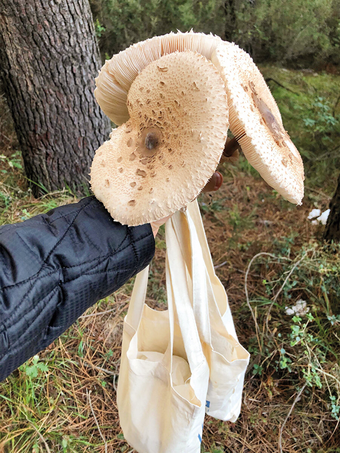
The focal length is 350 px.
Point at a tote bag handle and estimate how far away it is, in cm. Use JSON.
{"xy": [181, 295], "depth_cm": 67.9}
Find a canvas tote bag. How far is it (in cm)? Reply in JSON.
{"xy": [213, 320], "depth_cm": 77.2}
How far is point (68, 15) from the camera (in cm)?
103.5
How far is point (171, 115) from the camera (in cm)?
56.9
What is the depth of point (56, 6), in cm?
101.1
